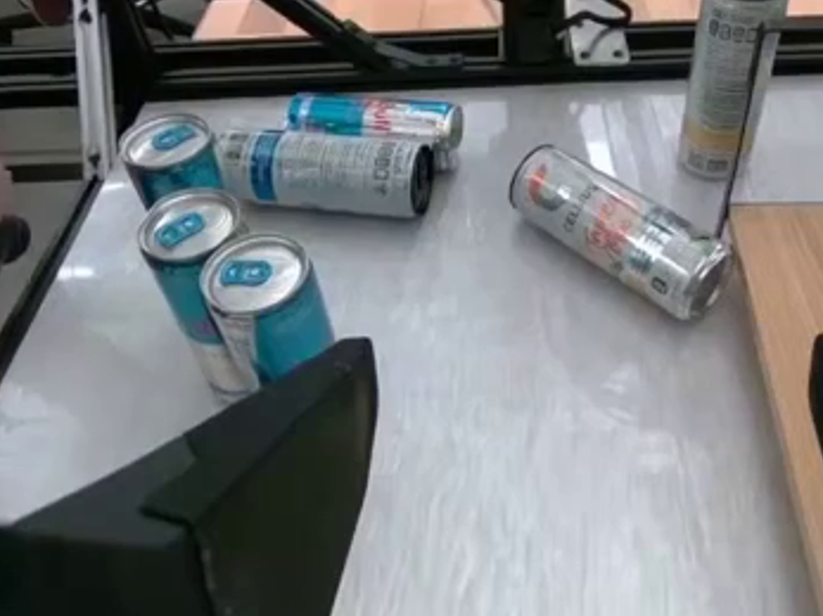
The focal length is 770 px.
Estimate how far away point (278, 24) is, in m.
0.773
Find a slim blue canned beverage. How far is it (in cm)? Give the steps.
Pixel: (264, 294)
Edge pixels: (219, 327), (316, 278)
Size in the image = sqrt((316 - 219)^2 + (327 - 278)^2) = 109 px
Actual size ≈ 5.0 cm
Depth = focal length * actual size / size in the image = 770 * 5.0 / 109 = 35.3 cm
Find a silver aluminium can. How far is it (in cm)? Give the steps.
Pixel: (290, 169)
Edge pixels: (322, 209), (327, 136)
Size in the image = sqrt((327 - 322)^2 + (209 - 136)^2) = 73 px
Actual size ≈ 5.3 cm
Depth = focal length * actual size / size in the image = 770 * 5.3 / 73 = 55.9 cm
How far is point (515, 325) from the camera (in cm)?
51.2
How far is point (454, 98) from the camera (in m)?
0.691
